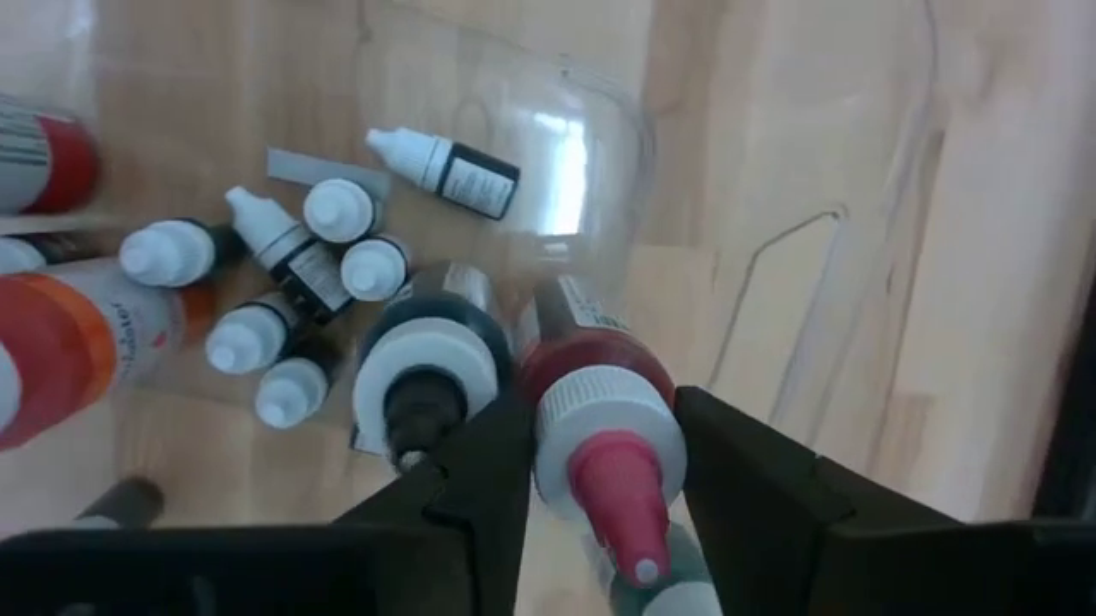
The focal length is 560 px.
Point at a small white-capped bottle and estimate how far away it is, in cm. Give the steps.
Location: (339, 206)
Endpoints: (342, 180), (342, 242)
Span in the image = 242 - 180 = 62 px
Physical span: about 1.7 cm
Depth = focal length * physical span / span in the image = 560 * 1.7 / 62 = 15.4 cm
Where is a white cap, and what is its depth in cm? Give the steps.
Location: (168, 254)
Endpoints: (167, 221), (167, 286)
Span in the image = 286 - 221 = 65 px
Physical span: about 1.7 cm
Depth = focal length * physical span / span in the image = 560 * 1.7 / 65 = 14.6 cm
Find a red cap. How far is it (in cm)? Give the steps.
Location: (613, 471)
Endpoints: (596, 436), (665, 574)
Span in the image = sqrt((665 - 596)^2 + (574 - 436)^2) = 154 px
Physical span: about 2.4 cm
Depth = focal length * physical span / span in the image = 560 * 2.4 / 154 = 8.7 cm
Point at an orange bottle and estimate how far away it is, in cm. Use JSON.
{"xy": [93, 325], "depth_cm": 12.1}
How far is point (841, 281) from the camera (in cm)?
23.3
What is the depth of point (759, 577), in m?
0.07
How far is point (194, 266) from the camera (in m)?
0.15
